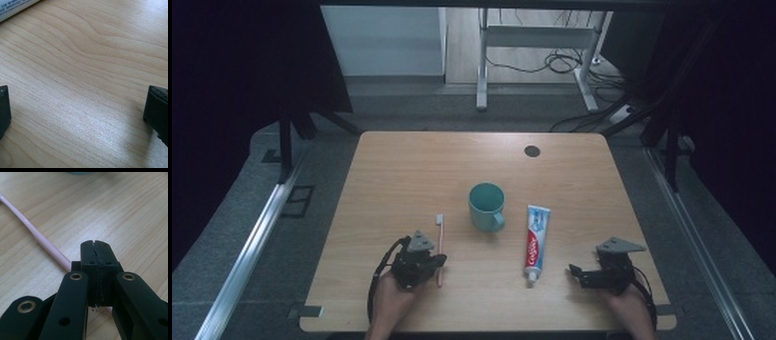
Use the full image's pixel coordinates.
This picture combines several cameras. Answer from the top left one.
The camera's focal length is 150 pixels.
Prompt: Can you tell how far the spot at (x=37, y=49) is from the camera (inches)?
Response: 4.9 in

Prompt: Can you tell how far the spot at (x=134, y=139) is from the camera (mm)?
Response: 100 mm

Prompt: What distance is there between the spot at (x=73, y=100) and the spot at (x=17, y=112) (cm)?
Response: 4.0 cm

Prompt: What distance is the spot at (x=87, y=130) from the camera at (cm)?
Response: 9.9 cm

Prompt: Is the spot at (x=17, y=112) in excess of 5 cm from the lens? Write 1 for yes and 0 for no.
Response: 1

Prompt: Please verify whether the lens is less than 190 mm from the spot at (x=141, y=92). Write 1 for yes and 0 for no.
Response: 1

